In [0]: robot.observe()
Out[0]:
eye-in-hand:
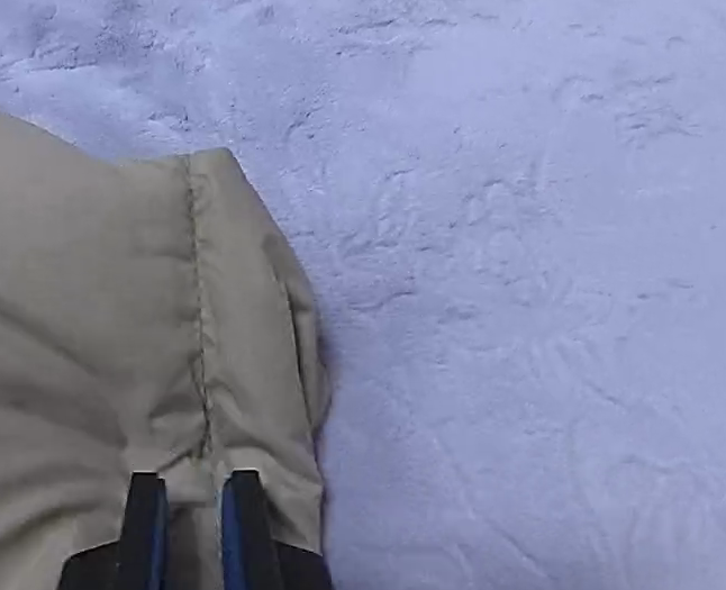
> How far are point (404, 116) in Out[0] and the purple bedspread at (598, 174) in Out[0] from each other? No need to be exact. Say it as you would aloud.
Six centimetres.
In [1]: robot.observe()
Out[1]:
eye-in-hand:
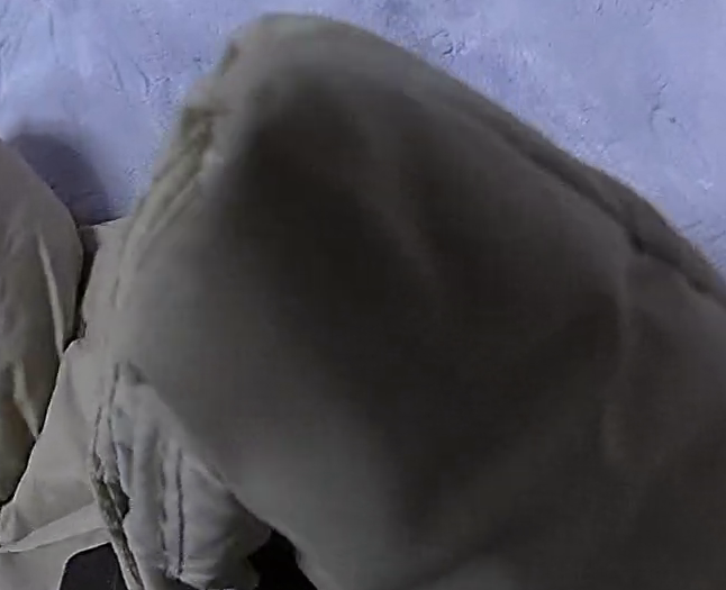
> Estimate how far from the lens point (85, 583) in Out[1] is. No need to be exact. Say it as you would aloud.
Eight centimetres.
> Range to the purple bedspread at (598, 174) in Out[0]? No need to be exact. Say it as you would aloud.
Nineteen centimetres.
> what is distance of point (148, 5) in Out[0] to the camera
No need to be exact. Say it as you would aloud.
Twenty-one centimetres.
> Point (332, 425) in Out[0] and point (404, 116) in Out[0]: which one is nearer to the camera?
Point (332, 425) in Out[0].
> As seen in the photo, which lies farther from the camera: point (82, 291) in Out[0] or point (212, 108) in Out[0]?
Point (212, 108) in Out[0].
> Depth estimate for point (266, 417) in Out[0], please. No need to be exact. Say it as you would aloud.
Twelve centimetres.
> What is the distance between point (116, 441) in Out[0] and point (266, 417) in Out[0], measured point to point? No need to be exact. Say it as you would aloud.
Three centimetres.
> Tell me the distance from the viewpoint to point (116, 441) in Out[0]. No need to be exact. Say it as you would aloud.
Twelve centimetres.
